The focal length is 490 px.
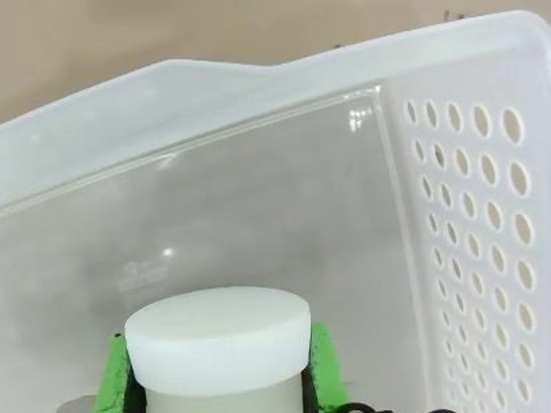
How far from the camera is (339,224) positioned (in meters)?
0.166

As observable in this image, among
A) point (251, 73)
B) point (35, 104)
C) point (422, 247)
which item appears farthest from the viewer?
point (422, 247)

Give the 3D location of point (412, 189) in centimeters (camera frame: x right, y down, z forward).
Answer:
(4.7, -0.6, 16.4)

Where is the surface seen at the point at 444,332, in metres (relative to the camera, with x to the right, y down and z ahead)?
(0.065, 0.046, 0.173)

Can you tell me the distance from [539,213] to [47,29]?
0.146 m

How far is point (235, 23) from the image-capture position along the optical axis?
0.146m

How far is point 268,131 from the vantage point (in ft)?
0.507

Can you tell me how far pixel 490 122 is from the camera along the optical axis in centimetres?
10.7

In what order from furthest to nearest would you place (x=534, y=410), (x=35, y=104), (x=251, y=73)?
(x=35, y=104) > (x=534, y=410) > (x=251, y=73)

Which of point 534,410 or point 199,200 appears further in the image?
point 199,200

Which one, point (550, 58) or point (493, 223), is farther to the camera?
point (493, 223)

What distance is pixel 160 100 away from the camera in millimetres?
75

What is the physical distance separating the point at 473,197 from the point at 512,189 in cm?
2.0

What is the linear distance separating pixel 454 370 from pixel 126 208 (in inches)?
5.29

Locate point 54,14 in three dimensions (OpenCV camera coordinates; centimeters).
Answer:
(-6.7, -6.2, 13.5)

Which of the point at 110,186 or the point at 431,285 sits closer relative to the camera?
the point at 110,186

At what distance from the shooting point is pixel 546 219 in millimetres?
97

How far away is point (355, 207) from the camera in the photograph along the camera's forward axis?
0.543 ft

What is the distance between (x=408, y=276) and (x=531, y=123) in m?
0.093

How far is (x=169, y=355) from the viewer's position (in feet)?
0.388

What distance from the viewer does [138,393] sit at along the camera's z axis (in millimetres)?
124

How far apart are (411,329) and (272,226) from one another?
0.231 ft

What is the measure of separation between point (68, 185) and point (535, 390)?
0.154 m
